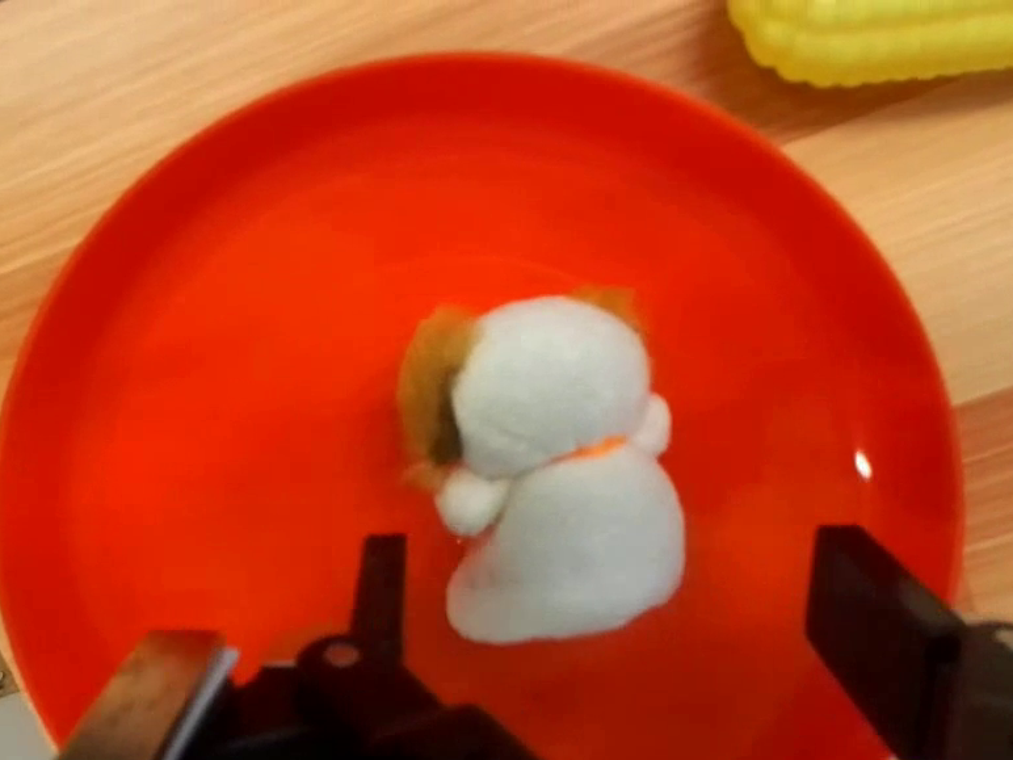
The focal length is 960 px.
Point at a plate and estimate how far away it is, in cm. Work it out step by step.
Position in the image: (234, 353)
Endpoints: (13, 375), (958, 456)
Size in pixels = √((958 - 13)² + (456 - 375)²) = 948 px
True size ≈ 17.6 cm
Distance from the camera = focal length · true size / size in pixels = 960 · 17.6 / 948 = 17.8 cm
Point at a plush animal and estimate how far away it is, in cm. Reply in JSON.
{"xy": [583, 559], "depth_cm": 17.2}
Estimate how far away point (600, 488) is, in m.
0.170
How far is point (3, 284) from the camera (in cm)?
19.2
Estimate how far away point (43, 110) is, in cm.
18.4
